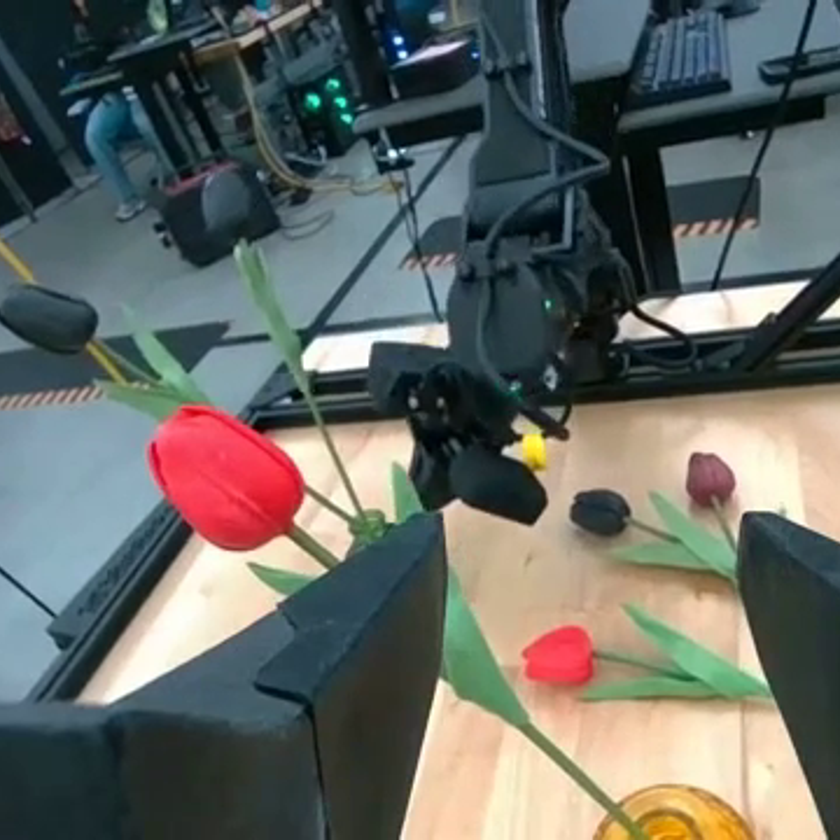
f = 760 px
Suppose you stand behind the camera facing the same way. Which shoulder, right or left, is the green leaf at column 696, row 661 farther from?
[A] right
[B] left
Answer: B
Cropping away the half of the image with the green leaf, which half would be kept, left or right?
[A] right
[B] left
Answer: B
